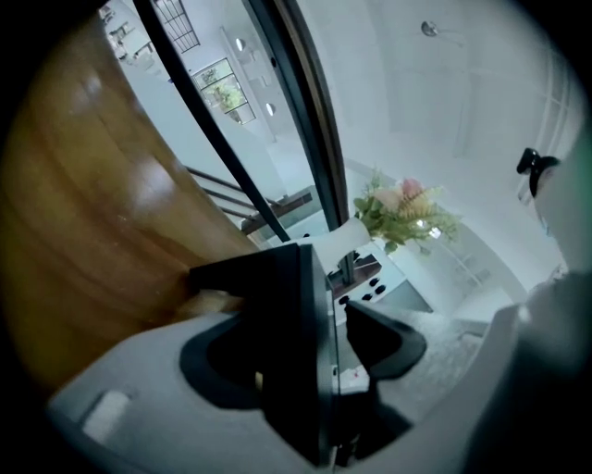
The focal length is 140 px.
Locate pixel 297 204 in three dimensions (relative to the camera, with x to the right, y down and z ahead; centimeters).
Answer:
(-4.0, -59.8, 249.2)

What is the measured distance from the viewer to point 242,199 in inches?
77.93

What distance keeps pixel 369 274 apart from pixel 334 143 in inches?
54.70

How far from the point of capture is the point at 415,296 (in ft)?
9.572

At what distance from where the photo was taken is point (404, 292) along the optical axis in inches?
122.83

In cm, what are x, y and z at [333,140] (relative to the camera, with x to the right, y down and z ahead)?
(9.1, -26.2, 32.9)

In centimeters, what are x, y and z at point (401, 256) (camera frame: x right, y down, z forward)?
(295.4, 57.6, 349.7)

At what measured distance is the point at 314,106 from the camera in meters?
0.252

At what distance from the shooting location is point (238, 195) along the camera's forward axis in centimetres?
188.8

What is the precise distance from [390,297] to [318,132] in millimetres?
4228

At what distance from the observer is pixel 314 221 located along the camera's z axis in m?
5.075

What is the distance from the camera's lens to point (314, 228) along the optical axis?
5.031m

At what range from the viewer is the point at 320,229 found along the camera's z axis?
5.058m

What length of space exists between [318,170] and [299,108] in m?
0.176

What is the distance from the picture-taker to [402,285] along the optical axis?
127.20 inches
